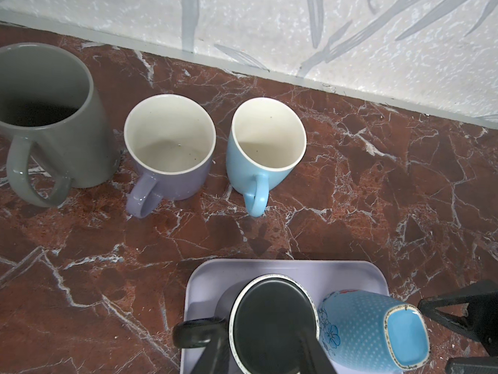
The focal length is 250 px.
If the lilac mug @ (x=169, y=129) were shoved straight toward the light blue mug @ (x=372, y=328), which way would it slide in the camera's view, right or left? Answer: right
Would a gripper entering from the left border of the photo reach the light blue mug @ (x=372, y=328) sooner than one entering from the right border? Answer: no
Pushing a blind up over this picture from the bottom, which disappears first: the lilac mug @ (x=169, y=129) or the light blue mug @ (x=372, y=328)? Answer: the light blue mug
